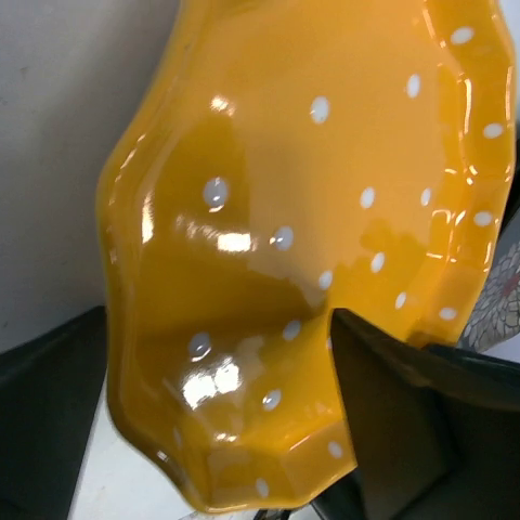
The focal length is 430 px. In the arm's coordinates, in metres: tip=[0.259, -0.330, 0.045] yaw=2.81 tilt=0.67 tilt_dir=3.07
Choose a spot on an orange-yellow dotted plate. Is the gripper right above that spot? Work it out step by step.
Orange-yellow dotted plate: at (312, 161)
Where the gripper would land: (221, 314)
Offset right in the image ≈ 0.043 m
Offset up in the image ≈ 0.043 m
Image right, in the arm's axes = (cos(yaw), sin(yaw)) = (cos(2.81), sin(2.81)) = (-0.946, 0.326)
Image up, in the arm's axes = (-sin(yaw), cos(yaw)) = (-0.326, -0.946)
Move = offset right × image right + offset up × image up = 0.043 × (-0.946, 0.326) + 0.043 × (-0.326, -0.946) = (-0.055, -0.027) m
Goal = tip + move = (0.259, -0.330) + (-0.055, -0.027) = (0.204, -0.357) m
Length of the move = √((-0.055)² + (-0.027)²) = 0.061 m
Lined up (within 0.02 m)? 0.061 ≥ 0.02, so no
